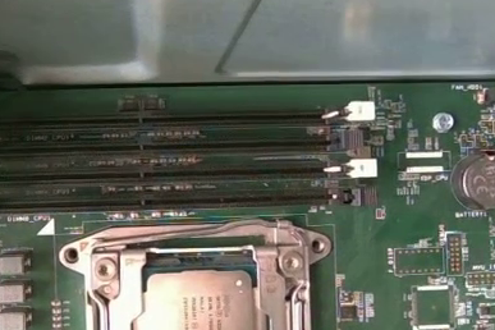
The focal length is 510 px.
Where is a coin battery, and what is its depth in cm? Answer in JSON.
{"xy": [482, 180], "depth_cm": 19.3}
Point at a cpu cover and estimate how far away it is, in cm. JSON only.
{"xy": [114, 307], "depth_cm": 18.5}
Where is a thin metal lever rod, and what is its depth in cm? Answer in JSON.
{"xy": [189, 230], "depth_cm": 19.0}
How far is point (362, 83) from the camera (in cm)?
19.9
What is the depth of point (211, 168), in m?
0.192
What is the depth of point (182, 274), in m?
0.185
